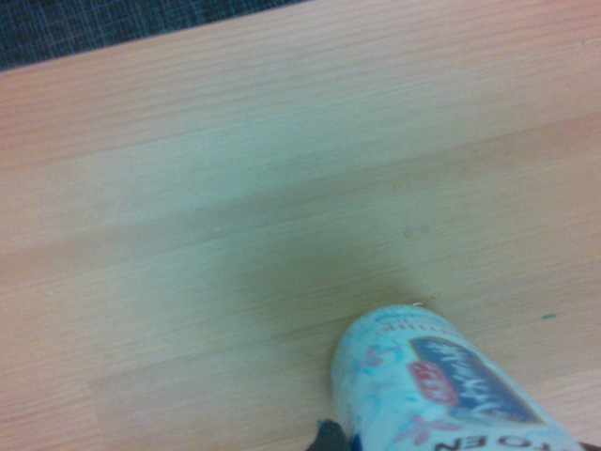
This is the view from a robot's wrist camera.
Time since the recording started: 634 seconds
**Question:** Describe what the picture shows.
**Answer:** A pale blue container with a printed label lies at the bottom right of a light wooden surface, with a dark textured surface beyond its edge at the top left.

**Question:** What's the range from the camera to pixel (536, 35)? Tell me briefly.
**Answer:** Estimated at 8.5 inches.

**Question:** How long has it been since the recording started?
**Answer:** 634 seconds

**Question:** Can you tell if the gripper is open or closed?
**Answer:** No, too little of it is visible

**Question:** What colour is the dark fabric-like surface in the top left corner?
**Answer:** Dark blue-grey

